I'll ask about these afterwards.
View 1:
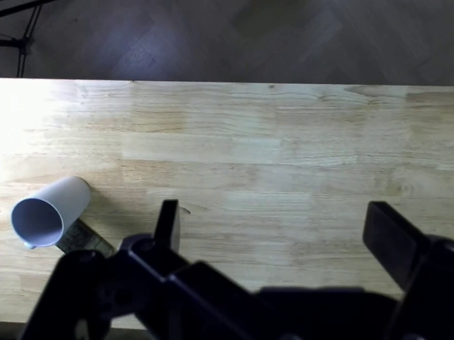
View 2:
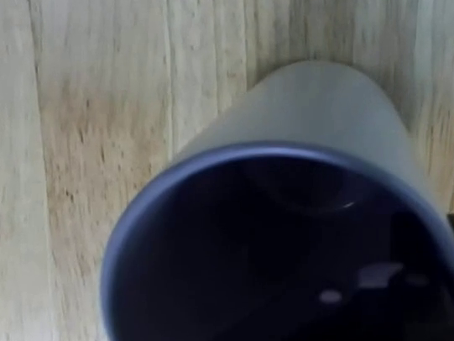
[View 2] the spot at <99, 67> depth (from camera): 10 inches
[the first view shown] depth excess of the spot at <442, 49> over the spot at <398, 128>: 24 inches
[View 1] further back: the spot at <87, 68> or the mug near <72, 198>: The spot at <87, 68>
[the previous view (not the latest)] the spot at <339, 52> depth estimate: 48 inches
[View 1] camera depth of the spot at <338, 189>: 25 inches
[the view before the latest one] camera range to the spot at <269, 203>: 25 inches
